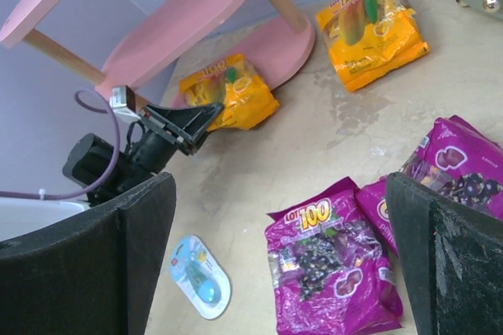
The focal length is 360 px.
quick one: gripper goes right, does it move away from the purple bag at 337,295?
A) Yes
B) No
B)
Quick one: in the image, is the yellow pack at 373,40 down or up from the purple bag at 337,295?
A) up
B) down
A)
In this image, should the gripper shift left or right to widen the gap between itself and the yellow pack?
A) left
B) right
A)
